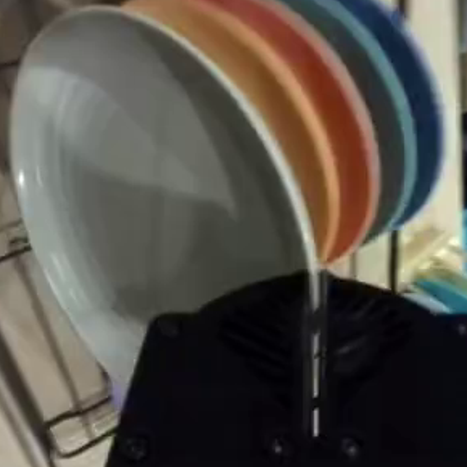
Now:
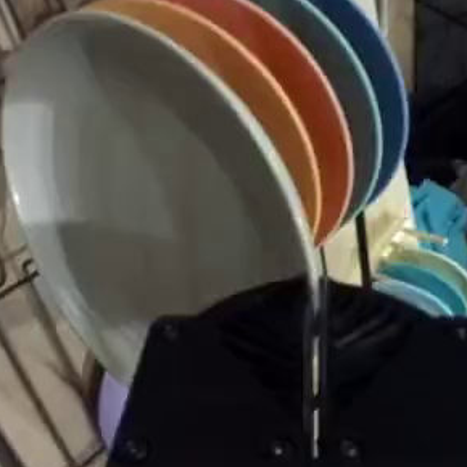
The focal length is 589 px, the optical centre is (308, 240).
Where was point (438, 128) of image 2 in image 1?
out of view
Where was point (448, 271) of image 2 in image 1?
out of view
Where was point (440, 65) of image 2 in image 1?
out of view
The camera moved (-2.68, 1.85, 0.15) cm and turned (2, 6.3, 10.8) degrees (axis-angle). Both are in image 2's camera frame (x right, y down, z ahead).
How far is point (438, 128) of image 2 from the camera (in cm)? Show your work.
Same point in image 1: out of view, so can't triangulate
Estimated depth: about 260.0 cm
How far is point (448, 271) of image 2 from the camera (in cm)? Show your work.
Same point in image 1: out of view, so can't triangulate
Estimated depth: about 63.3 cm
